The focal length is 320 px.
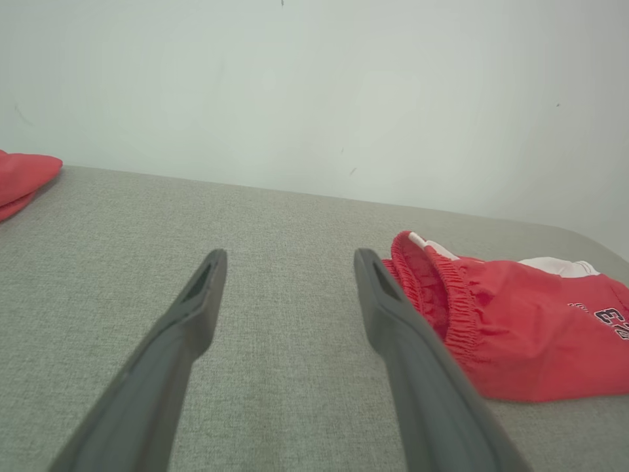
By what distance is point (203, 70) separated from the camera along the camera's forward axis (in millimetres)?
510

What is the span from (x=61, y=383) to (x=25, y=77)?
54.9 centimetres

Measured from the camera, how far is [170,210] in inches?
12.95

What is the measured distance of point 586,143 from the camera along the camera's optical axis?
73.2 cm

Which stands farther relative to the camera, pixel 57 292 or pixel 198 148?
pixel 198 148

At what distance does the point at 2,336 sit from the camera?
16.6 centimetres

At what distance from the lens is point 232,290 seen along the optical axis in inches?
9.56

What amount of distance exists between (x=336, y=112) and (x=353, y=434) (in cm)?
53.4

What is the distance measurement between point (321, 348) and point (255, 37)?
1.643ft

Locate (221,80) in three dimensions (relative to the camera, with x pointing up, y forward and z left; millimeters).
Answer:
(261, 523, 155)

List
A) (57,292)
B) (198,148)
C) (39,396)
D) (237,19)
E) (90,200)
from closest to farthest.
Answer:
(39,396), (57,292), (90,200), (237,19), (198,148)

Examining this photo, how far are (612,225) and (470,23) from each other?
69.9 centimetres

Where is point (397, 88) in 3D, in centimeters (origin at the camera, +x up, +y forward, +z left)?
(26.8, 59.2, -15.0)

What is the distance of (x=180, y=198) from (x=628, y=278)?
0.62m

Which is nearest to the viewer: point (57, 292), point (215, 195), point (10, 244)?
point (57, 292)

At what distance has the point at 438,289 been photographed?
235 mm

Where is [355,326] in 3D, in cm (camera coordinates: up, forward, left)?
(-7.0, 24.4, -3.2)

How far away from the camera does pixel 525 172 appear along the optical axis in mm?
736

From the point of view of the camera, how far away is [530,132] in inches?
27.20

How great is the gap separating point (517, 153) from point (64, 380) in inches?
32.95

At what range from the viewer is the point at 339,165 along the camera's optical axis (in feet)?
2.09

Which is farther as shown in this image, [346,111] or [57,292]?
[346,111]

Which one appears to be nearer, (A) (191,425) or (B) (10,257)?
(A) (191,425)
